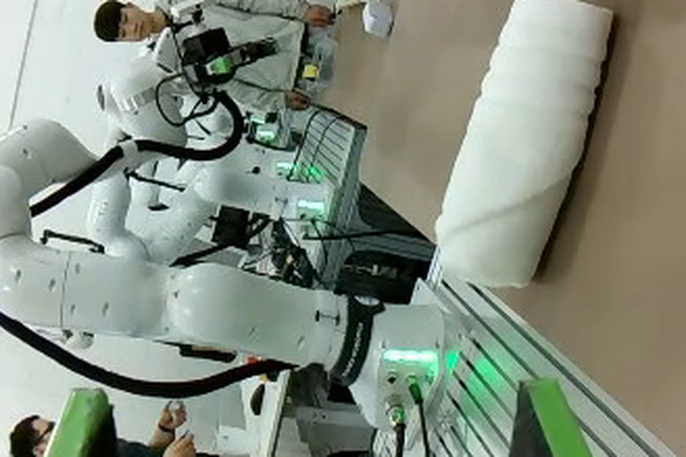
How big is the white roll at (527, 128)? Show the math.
Real size: about 21.1 cm
Edges: (476, 281), (571, 1)
Apparent size = sqrt((571 - 476)^2 + (281 - 1)^2) = 296 px
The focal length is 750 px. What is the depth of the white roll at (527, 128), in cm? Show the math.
Depth = focal length * real size / apparent size = 750 * 21.1 / 296 = 53.5 cm
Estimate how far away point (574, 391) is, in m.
0.714
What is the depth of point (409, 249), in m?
2.256
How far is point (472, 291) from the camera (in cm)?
100.9
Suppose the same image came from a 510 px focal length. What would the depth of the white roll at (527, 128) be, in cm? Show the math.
Depth = focal length * real size / apparent size = 510 * 21.1 / 296 = 36.4 cm
